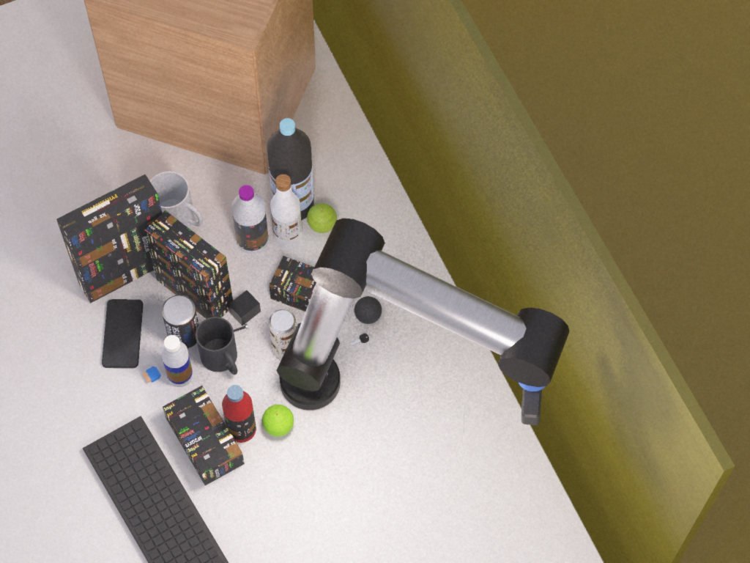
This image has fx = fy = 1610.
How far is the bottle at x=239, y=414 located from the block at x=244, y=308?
0.29 metres
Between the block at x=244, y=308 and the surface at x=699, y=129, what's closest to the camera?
The block at x=244, y=308
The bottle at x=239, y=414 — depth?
3.06 metres
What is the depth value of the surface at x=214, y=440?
3.11 metres
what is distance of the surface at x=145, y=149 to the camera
3.48 metres
